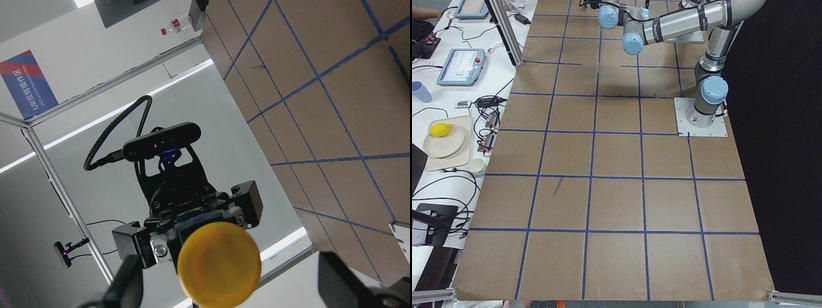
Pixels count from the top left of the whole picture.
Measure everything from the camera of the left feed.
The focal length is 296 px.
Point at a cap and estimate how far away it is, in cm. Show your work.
Location: (219, 263)
Opposite edges: (177, 265), (261, 265)
Size in the image = 261 - 177 = 84 px
Actual size ≈ 4.9 cm
Distance from the camera = focal length × actual size / size in the image = 296 × 4.9 / 84 = 17.3 cm
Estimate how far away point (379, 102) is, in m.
0.63
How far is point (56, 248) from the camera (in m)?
1.35
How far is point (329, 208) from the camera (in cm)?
112.9
